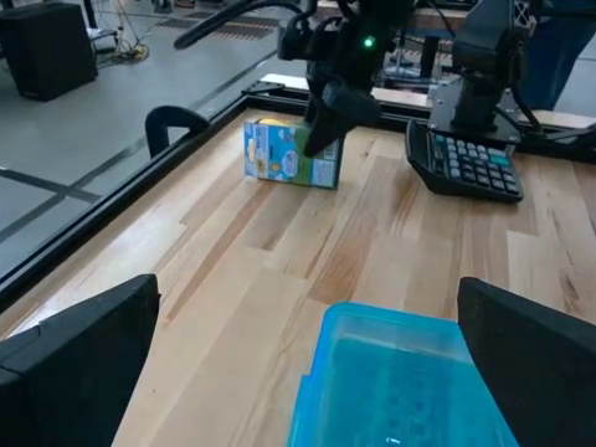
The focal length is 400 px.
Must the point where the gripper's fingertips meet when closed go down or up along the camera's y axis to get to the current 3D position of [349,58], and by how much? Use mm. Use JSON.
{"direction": "up", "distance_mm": 181}

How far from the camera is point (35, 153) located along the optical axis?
2431 millimetres

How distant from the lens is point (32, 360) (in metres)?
0.059

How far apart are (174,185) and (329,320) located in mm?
292

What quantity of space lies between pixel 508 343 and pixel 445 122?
58.0 centimetres

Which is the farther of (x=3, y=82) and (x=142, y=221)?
(x=3, y=82)

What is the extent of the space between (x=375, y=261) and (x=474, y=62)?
0.327 metres

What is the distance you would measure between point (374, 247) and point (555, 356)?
1.131 ft

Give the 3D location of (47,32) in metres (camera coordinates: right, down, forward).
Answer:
(-1.903, -1.450, 2.955)

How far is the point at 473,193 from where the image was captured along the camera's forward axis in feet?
1.600

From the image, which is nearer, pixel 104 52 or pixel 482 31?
pixel 482 31

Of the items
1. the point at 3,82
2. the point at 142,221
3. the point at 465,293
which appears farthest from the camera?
the point at 3,82

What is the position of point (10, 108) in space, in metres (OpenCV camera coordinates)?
(-2.231, -0.892, 2.997)

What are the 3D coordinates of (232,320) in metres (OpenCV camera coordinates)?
(-0.056, 0.084, 0.342)

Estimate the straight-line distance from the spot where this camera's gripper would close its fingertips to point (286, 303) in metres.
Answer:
0.254

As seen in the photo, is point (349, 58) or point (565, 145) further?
point (565, 145)

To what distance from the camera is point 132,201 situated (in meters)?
0.470

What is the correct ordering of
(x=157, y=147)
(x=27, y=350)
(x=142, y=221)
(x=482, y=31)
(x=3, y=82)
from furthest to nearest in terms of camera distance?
(x=3, y=82) → (x=157, y=147) → (x=482, y=31) → (x=142, y=221) → (x=27, y=350)

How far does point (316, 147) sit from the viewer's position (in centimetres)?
45.7

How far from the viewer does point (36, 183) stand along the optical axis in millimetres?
2161

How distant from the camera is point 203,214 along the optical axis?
1.509 feet

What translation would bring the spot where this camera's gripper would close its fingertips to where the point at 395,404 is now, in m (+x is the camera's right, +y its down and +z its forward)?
(0.063, 0.107, 0.173)

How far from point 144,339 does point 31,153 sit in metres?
2.887

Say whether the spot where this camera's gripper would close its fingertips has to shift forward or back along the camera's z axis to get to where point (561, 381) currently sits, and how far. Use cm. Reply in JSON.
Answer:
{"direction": "back", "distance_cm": 3.4}

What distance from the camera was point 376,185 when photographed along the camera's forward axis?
51.6 centimetres

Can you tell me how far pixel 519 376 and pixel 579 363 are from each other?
16 mm

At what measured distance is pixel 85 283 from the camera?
0.368 meters
